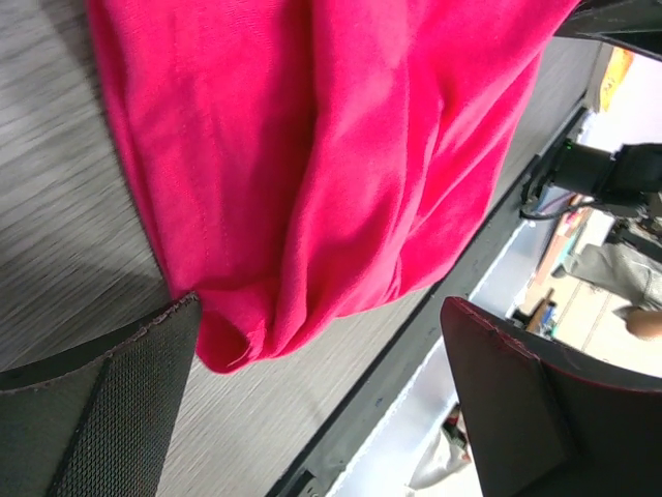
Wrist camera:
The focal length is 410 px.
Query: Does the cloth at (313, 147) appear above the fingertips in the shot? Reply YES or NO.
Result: YES.
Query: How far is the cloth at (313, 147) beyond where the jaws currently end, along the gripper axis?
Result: The cloth at (313, 147) is 1.7 cm ahead.
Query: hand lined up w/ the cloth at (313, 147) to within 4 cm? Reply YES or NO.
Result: NO.
